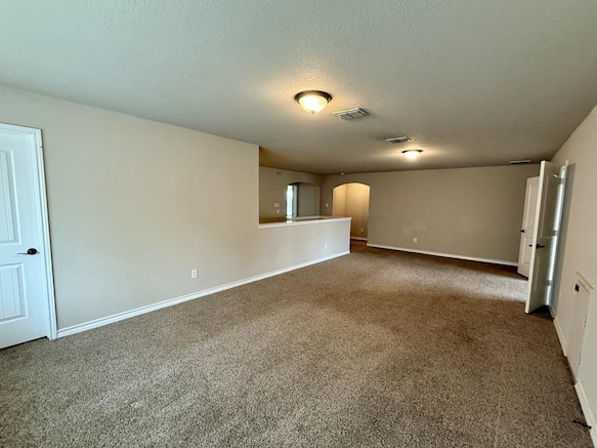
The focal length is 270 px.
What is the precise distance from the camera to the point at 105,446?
60.4 inches

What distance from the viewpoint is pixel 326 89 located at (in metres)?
2.32

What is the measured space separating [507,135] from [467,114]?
4.34 ft

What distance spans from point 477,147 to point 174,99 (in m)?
4.47

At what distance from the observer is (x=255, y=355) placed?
8.14 feet

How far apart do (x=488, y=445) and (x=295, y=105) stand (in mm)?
2977

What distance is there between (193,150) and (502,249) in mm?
7109

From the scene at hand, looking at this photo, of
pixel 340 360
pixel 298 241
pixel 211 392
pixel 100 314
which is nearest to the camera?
pixel 211 392

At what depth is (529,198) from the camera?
207 inches

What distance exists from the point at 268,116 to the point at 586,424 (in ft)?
11.9

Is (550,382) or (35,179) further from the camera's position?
(35,179)

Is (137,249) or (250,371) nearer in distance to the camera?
(250,371)

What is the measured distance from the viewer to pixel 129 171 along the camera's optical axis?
124 inches

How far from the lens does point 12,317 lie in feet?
8.42

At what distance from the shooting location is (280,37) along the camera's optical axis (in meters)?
1.60

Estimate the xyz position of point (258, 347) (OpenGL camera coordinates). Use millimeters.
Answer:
(-393, -1215, -2623)

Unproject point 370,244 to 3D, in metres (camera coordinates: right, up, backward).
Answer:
(2.32, -0.67, -8.66)

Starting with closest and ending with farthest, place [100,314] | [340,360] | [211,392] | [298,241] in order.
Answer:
1. [211,392]
2. [340,360]
3. [100,314]
4. [298,241]

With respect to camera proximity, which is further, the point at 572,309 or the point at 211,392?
the point at 572,309

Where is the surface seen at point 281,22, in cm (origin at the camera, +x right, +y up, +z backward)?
(-9, 108, -146)

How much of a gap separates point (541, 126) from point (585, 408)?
9.66ft

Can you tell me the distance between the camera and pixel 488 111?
2.73 m

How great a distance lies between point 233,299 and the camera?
386cm
